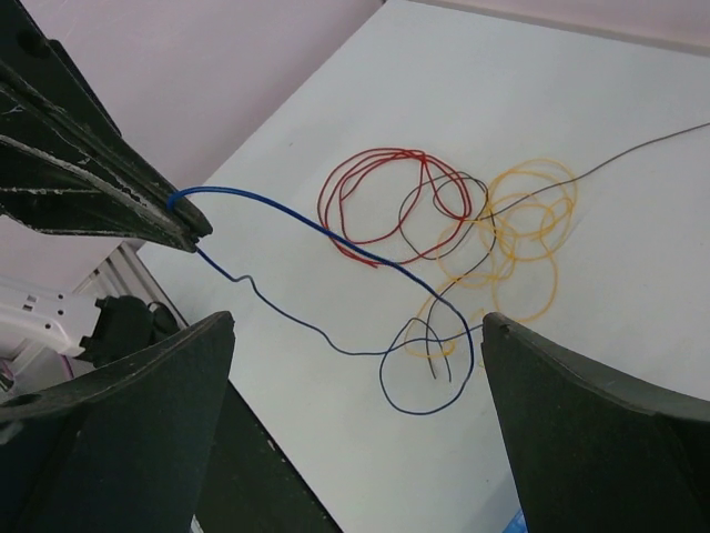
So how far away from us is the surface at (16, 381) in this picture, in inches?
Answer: Estimated at 28.5 inches.
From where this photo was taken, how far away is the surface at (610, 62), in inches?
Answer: Approximately 22.8 inches.
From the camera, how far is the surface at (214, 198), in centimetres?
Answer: Looks like 76.2 centimetres.
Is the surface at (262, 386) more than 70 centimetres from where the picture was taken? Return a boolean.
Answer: false
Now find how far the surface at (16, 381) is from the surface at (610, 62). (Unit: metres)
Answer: Around 1.042 metres, point to point.
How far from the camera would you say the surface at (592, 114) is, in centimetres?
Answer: That's 55.1 centimetres.
